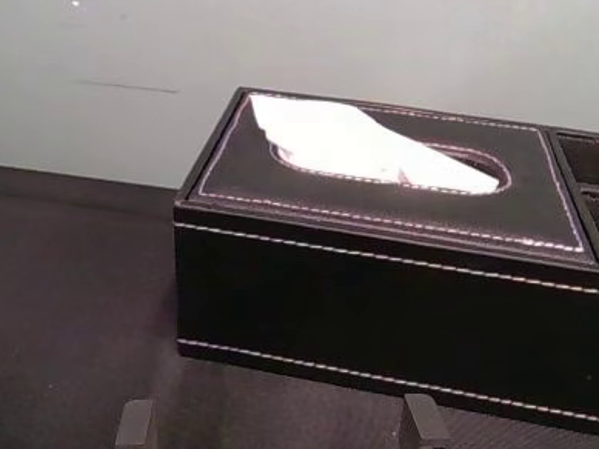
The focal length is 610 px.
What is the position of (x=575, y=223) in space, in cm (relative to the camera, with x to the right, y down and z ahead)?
(11.5, 0.0, 26.7)

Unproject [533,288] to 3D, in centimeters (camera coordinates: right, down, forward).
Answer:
(9.2, 2.5, 25.0)

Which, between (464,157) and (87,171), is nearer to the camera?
(464,157)

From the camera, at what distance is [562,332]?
261 mm

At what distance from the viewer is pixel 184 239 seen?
0.26 meters

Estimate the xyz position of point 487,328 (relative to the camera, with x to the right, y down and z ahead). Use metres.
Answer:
(0.079, 0.044, 0.265)

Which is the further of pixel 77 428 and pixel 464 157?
pixel 464 157

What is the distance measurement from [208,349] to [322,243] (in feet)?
0.30

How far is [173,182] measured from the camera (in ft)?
2.42

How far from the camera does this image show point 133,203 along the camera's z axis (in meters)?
0.41

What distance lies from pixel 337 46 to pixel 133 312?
15.10 inches

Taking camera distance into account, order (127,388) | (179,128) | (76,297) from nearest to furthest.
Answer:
(127,388) → (76,297) → (179,128)

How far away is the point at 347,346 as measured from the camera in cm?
28.5

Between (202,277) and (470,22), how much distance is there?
42.4cm

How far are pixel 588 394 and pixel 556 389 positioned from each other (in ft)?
0.04

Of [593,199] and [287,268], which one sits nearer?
[287,268]

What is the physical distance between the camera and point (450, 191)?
0.28 m

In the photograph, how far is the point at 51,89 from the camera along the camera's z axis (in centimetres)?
68.2

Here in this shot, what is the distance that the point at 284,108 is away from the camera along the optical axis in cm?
29.4

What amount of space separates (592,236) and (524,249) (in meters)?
0.03

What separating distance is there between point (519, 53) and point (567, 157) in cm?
28.5

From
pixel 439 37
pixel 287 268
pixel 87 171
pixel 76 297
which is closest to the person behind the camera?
pixel 287 268

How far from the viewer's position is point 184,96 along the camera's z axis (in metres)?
0.66
